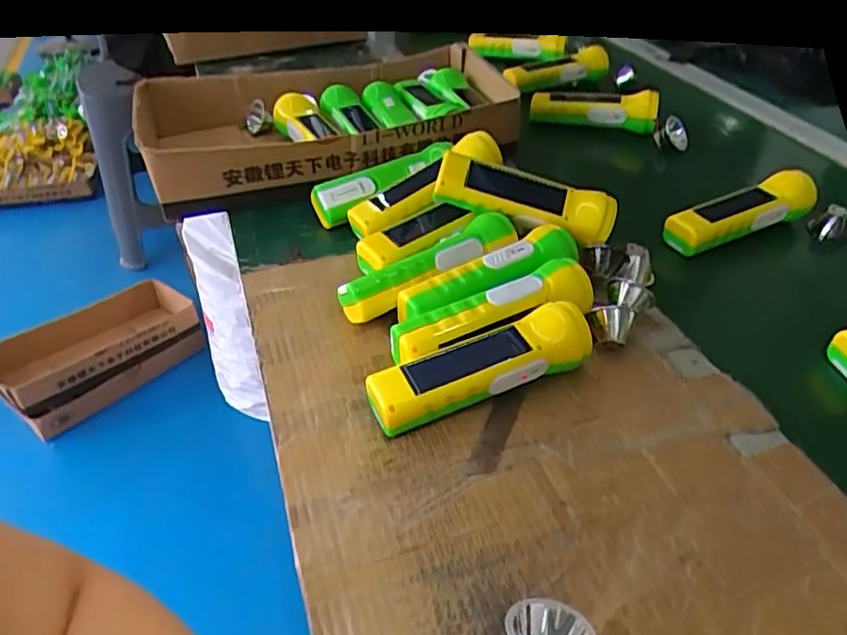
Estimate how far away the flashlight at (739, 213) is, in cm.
63.2
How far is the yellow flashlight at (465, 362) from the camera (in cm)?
44.2
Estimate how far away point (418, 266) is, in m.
0.506
